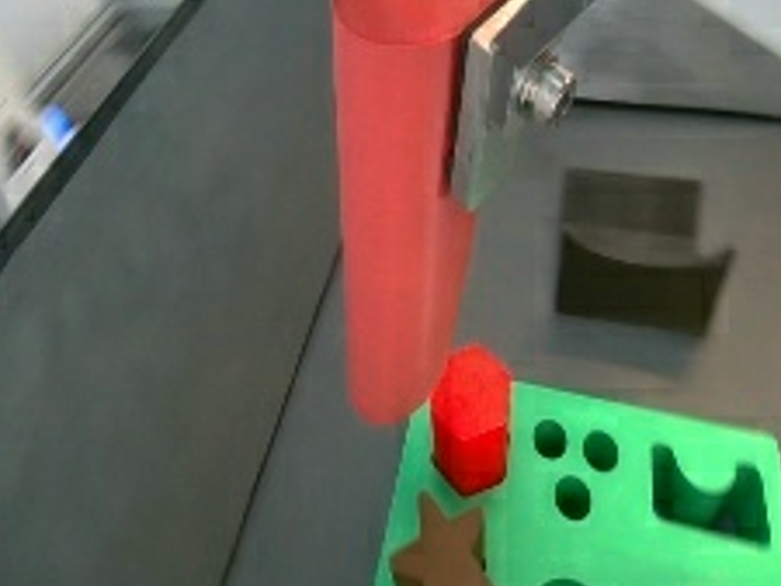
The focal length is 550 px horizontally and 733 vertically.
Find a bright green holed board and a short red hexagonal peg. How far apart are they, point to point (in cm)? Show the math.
Bright green holed board: pixel (605, 518), depth ~ 32.5 cm
Short red hexagonal peg: pixel (470, 403), depth ~ 32.2 cm
Difference across the image ~ 9.8 cm
Depth difference = 32.5 - 32.2 = 0.3 cm
Straight-line distance = sqrt(difference across the image**2 + depth difference**2) = sqrt(9.8**2 + 0.3**2) = 9.8 cm
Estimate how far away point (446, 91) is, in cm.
12.6
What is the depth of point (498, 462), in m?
0.334
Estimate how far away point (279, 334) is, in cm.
46.6
